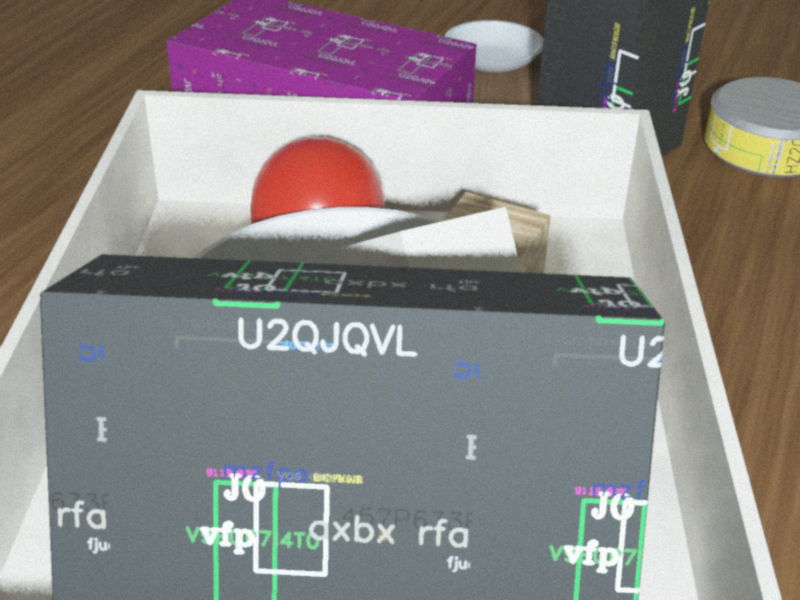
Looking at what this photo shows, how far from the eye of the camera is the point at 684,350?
1.631ft

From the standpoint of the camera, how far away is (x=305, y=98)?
0.65 metres

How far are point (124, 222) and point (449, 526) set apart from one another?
33.0 centimetres

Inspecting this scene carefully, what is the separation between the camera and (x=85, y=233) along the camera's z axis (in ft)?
1.80

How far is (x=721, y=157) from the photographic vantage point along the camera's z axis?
0.74 m

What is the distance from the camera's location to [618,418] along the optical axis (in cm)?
34.7

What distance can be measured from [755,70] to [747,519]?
0.55 m

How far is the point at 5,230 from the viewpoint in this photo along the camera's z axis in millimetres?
665

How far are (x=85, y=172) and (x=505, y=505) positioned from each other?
46.1 centimetres

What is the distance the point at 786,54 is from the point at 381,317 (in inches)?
25.82

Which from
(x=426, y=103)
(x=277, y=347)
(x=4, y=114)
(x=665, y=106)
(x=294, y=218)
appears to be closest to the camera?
(x=277, y=347)

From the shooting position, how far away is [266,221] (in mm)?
549

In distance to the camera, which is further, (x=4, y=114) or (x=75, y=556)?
(x=4, y=114)

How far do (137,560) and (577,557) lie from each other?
145 mm

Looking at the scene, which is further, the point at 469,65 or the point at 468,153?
the point at 469,65

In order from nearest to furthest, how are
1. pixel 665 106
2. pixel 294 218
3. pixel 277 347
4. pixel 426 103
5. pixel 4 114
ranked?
1. pixel 277 347
2. pixel 294 218
3. pixel 426 103
4. pixel 665 106
5. pixel 4 114

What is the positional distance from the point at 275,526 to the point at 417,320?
0.275ft

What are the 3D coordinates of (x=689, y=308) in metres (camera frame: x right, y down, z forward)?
(0.129, 0.004, 0.491)

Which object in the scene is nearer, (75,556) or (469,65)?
(75,556)

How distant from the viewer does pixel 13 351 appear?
0.46 meters

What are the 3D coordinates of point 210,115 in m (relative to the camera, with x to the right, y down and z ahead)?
(-0.112, -0.109, 0.652)

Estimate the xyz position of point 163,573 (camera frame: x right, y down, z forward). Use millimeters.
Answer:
(-79, 91, 366)

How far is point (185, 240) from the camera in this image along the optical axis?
2.147 feet
